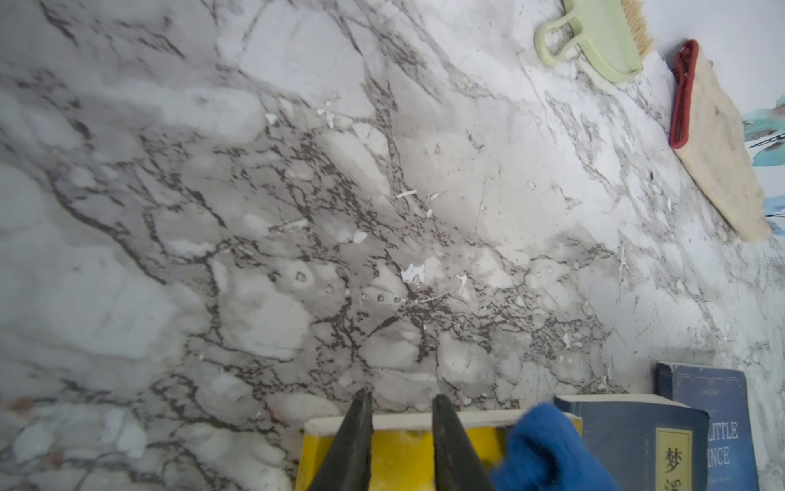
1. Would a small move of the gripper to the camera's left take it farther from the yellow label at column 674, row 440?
yes
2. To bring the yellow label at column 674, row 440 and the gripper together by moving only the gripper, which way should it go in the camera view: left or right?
right
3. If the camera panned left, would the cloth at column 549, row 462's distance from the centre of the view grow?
yes
